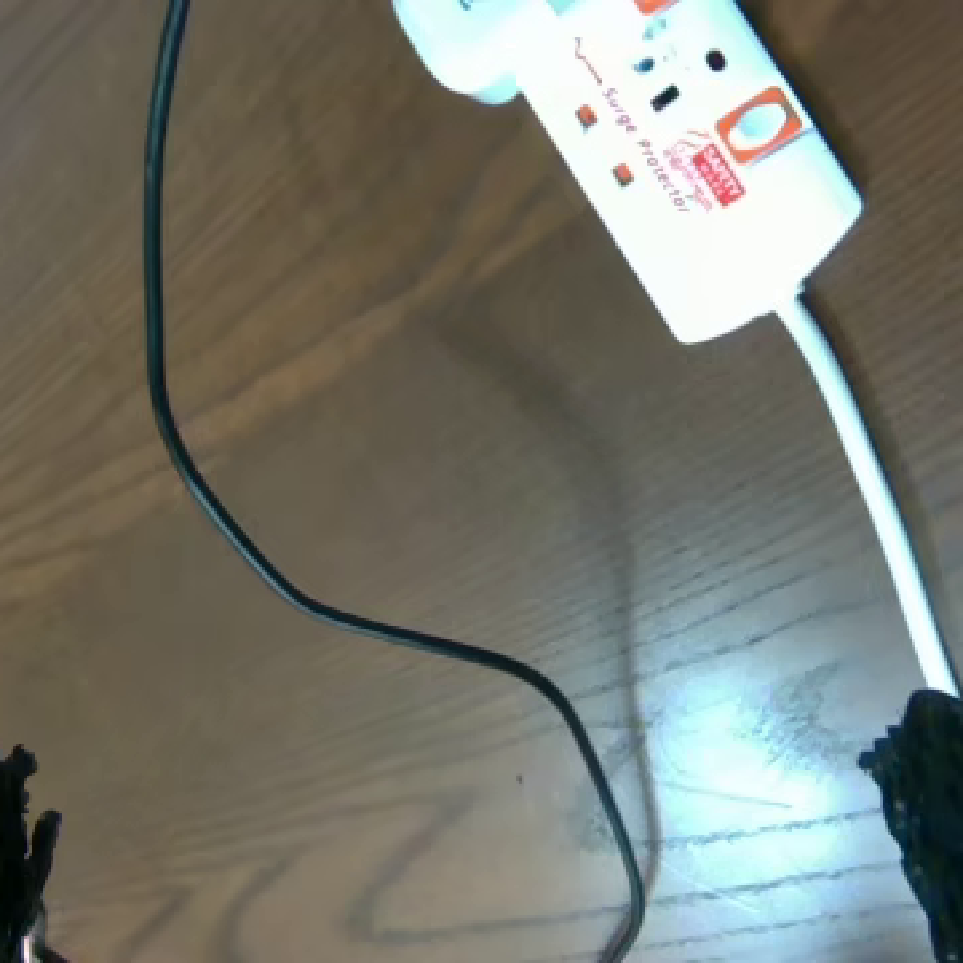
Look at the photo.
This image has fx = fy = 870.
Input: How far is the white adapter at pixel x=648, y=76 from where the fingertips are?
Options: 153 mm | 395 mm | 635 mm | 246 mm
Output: 246 mm
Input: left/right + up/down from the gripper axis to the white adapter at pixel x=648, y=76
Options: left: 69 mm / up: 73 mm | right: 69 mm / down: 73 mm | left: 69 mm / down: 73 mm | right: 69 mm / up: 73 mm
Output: right: 69 mm / up: 73 mm
